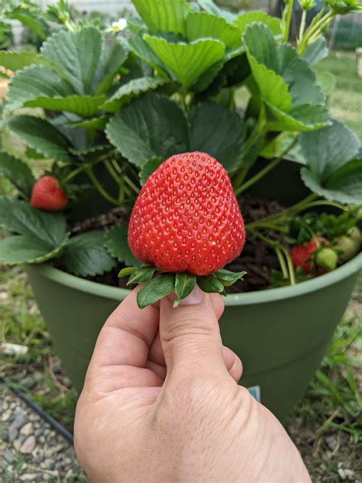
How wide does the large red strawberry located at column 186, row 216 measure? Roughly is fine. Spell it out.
six centimetres
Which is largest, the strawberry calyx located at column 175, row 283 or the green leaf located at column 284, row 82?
the green leaf
